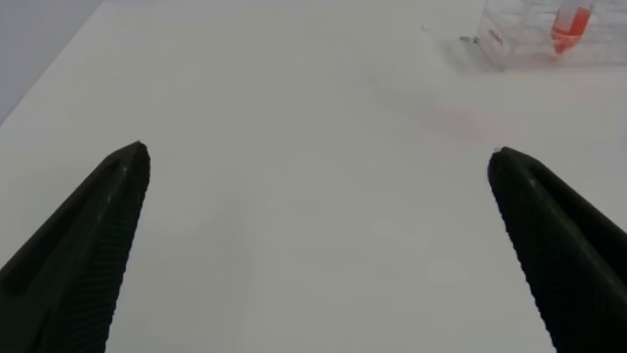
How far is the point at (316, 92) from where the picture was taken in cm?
42.6 centimeters
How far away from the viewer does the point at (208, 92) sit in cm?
42.2 centimeters
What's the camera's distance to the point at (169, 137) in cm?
36.9 centimeters
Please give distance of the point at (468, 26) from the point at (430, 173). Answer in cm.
27.8 centimeters
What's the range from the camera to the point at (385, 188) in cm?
33.0 centimeters
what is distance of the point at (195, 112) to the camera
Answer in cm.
39.6 centimeters
